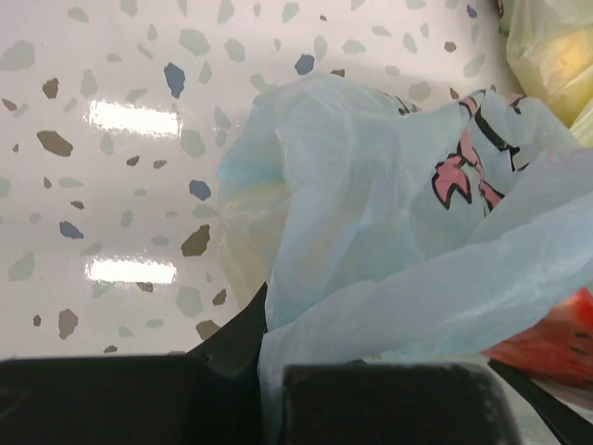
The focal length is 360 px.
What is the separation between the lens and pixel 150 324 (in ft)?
0.825

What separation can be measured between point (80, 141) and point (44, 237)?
0.217 ft

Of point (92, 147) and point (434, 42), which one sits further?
point (434, 42)

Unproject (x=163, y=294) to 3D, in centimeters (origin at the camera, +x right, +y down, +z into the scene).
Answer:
(-9.7, 4.8, 25.1)

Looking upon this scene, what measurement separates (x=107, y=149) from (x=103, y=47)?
63 mm

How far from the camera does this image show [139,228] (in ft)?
0.793

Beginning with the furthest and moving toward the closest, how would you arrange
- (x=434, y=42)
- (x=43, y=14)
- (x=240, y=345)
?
(x=434, y=42) → (x=43, y=14) → (x=240, y=345)

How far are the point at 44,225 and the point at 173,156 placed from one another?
93mm

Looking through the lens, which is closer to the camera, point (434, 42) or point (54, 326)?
point (54, 326)

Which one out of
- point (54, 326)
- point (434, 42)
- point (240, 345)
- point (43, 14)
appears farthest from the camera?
point (434, 42)

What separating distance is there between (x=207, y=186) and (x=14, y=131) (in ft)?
0.390

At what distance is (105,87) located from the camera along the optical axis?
0.743ft

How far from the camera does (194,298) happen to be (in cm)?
25.6

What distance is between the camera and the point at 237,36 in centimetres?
24.0

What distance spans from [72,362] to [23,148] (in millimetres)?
248

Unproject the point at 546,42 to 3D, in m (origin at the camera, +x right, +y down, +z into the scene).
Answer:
(0.162, -0.122, 0.238)

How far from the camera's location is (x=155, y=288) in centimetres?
24.9

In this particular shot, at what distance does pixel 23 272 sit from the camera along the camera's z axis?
0.753 feet

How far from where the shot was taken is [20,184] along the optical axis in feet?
0.732

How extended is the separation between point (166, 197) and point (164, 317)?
85 millimetres

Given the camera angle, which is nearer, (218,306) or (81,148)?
(81,148)

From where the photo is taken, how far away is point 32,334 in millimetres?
235

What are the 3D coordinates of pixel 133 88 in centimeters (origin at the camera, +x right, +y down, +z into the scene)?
(-10.8, -8.8, 23.0)
